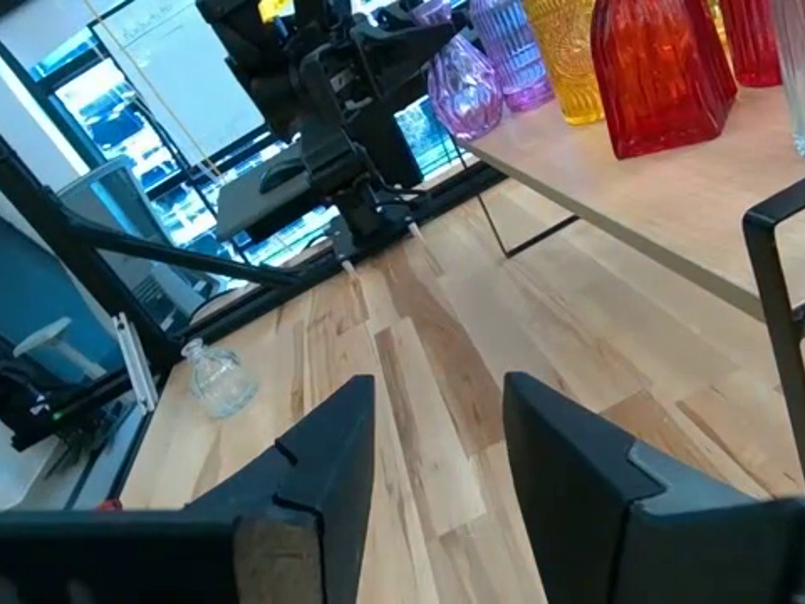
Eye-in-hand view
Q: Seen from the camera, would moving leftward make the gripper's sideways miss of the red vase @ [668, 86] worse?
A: Yes
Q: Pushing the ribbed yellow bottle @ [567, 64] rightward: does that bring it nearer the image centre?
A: No
